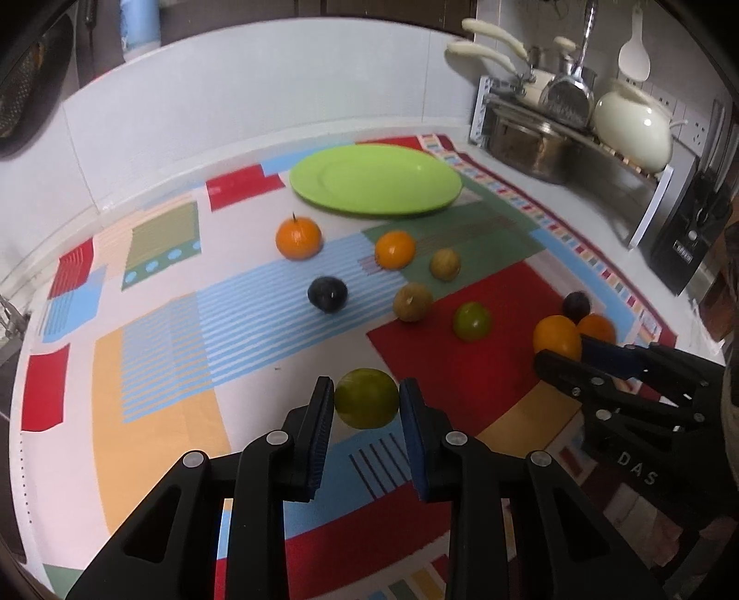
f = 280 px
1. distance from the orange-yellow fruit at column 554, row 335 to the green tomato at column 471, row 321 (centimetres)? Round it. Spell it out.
six centimetres
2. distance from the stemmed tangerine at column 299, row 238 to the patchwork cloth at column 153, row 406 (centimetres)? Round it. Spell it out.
seventeen centimetres
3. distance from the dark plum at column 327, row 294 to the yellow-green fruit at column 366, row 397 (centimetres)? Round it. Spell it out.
ten centimetres
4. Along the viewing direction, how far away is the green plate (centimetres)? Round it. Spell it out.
thirty-four centimetres
